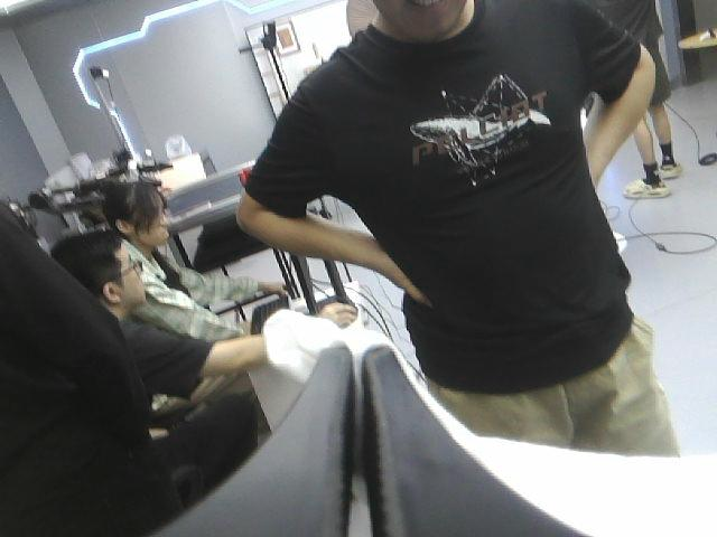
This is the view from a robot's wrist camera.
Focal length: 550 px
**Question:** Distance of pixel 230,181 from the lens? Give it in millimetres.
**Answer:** 2412 millimetres

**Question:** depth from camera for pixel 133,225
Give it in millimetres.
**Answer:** 1722 millimetres

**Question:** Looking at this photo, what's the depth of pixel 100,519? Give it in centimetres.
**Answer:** 92.6 centimetres

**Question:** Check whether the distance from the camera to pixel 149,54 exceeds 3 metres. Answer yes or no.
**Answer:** yes

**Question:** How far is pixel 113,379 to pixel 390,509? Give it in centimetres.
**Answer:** 91.1 centimetres

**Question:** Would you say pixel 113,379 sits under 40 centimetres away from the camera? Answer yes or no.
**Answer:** no

